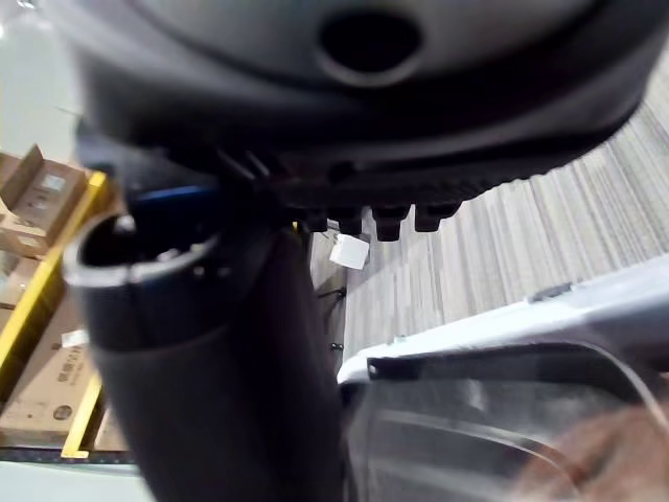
point 439,461 depth from viewpoint: 7.6 inches
measured depth of point 337,393: 3.4 inches
point 385,71 camera distance: 1.9 inches
closer to camera (point 319,417 vs point 639,288): Point 319,417
Distance (point 319,417, point 639,288): 6.4 inches
dist point 439,461 to point 337,393: 6.0 inches
camera depth of point 299,394: 2.7 inches
camera range to point 302,275: 2.7 inches
